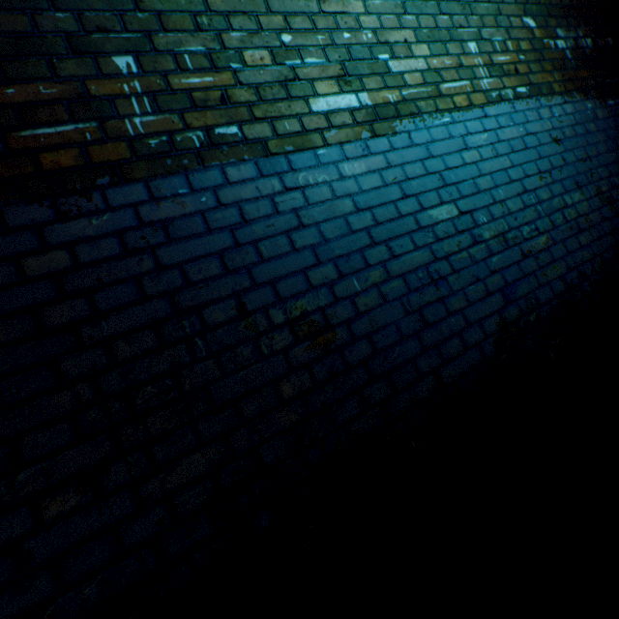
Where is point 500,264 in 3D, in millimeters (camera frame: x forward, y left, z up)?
(1744, -1076, 253)

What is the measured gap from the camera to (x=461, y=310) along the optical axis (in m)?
1.58

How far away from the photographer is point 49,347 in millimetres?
1006

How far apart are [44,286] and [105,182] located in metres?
0.44

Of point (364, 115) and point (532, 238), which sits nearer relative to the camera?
point (364, 115)

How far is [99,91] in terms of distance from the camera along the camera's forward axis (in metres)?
1.23

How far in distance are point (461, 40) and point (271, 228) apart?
2.01 meters

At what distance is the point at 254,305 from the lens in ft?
4.10

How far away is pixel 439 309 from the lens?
1.53 metres

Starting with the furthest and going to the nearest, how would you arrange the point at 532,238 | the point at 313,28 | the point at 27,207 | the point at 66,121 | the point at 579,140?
the point at 579,140
the point at 532,238
the point at 313,28
the point at 66,121
the point at 27,207

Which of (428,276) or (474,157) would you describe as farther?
(474,157)

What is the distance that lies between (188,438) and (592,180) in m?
3.06

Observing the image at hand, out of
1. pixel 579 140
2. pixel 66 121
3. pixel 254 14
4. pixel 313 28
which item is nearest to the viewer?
pixel 66 121

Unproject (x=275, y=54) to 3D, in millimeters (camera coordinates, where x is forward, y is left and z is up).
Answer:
(1547, 172, 1274)

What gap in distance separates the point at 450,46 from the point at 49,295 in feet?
8.67

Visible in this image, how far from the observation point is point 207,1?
1.45 metres

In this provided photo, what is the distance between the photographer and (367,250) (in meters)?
1.48

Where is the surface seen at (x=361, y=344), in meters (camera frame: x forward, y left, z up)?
(1.36, -0.23, -0.15)

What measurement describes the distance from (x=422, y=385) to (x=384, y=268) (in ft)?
1.87

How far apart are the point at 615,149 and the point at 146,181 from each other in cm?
339

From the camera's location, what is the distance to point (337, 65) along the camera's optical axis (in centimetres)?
168

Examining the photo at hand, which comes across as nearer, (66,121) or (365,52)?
(66,121)

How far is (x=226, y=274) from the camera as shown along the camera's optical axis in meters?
1.24
